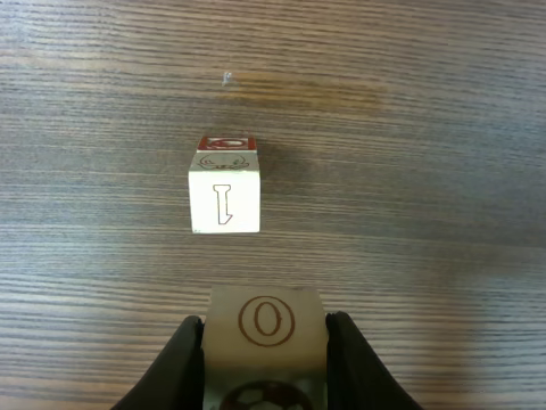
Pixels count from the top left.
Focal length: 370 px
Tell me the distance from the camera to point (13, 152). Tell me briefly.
20.2cm, roughly.
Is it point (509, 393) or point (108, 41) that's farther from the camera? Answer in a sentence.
Point (509, 393) is more distant.
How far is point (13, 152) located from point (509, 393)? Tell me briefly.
40.6cm
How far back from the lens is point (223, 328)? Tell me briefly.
About 8.5cm from the camera.
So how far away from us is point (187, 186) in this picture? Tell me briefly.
About 21.8cm.
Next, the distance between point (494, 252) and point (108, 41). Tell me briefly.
Around 26.9cm.
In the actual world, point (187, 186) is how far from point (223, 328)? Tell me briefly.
~14.4cm
